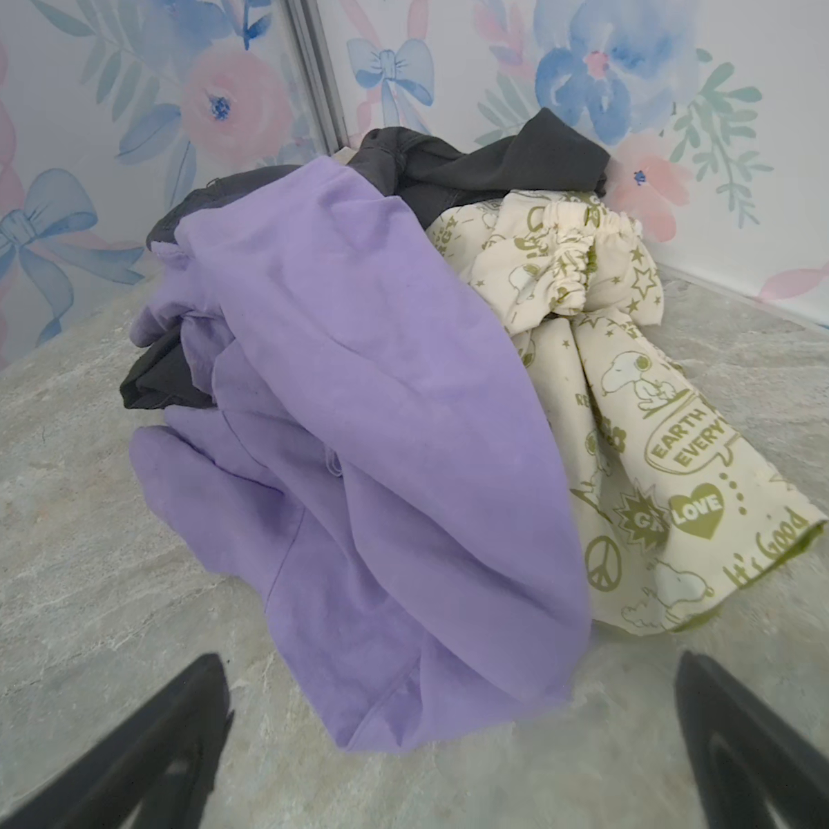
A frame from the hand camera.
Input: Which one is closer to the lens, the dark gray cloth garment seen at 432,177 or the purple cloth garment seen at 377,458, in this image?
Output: the purple cloth garment
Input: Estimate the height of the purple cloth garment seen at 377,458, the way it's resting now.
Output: 5.8 inches
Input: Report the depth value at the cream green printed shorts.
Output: 10.0 inches
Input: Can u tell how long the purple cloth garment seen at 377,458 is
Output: 13.3 inches
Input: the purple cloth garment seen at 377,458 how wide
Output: 9.2 inches
